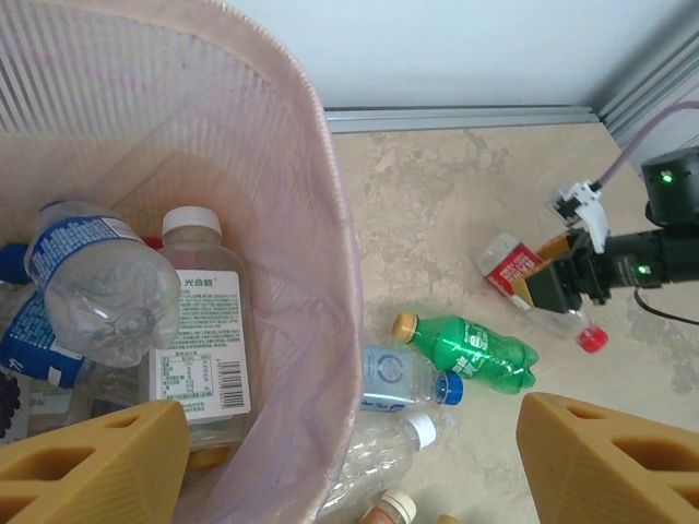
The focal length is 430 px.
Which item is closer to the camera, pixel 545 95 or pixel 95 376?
pixel 95 376

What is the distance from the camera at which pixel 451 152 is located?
65.3 centimetres

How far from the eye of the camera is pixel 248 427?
248 millimetres

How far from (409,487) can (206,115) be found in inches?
14.92

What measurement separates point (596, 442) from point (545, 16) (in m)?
0.761

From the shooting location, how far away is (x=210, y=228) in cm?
29.9

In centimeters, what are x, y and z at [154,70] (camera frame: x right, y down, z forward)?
(-9.9, -9.8, 22.0)

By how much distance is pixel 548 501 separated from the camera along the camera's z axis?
8.1 cm

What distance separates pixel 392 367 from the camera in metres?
0.409

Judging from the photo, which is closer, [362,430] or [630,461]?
[630,461]

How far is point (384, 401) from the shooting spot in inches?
15.55

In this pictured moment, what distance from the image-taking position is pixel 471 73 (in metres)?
0.716

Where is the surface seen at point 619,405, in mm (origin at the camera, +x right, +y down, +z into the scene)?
(350, 186, 536)

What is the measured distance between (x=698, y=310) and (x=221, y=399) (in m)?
0.754

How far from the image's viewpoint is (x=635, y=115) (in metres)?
0.832

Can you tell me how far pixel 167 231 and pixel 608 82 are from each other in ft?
3.064

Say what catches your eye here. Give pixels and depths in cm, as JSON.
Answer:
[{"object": "white-labelled bottle", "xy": [197, 328], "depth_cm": 26.0}, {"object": "crushed blue-labelled bottle", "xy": [98, 284], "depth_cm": 20.5}, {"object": "pink liner", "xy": [328, 218], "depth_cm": 17.0}]

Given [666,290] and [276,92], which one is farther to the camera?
[666,290]
